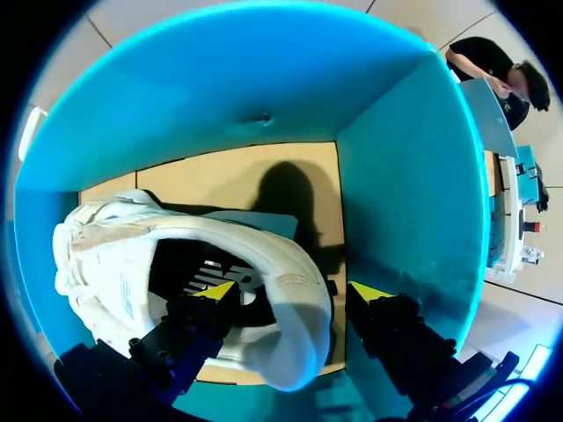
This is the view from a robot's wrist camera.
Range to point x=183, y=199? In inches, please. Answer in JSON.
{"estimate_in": 5.9}
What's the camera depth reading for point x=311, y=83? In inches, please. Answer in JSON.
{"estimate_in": 3.0}
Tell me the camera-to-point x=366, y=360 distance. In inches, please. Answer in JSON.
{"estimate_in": 5.1}
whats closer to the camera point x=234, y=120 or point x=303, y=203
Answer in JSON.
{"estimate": "point x=234, y=120"}
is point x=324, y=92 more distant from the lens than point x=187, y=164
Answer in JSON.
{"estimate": false}
